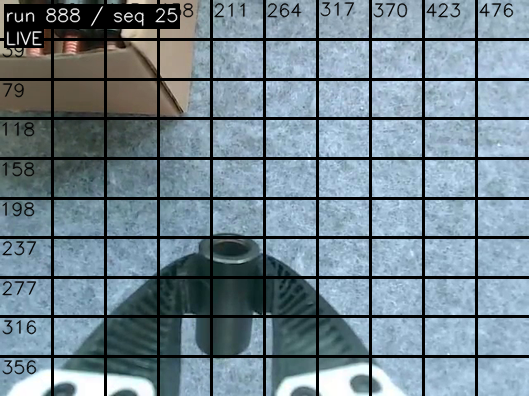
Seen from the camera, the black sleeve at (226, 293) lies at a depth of 11.0 centimeters.
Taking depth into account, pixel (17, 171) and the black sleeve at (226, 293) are 13.9 centimeters apart.
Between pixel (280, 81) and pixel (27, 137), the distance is 12.8 centimeters.
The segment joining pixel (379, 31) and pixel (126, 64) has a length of 11.8 centimeters.
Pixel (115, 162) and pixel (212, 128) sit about 5.0 centimeters from each other.
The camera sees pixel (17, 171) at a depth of 18.3 centimeters.
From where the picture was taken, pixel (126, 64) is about 12.8 centimeters away.
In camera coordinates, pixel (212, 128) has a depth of 18.1 centimeters.
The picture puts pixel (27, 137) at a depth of 18.5 centimeters.
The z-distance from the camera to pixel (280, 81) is 18.2 centimeters.
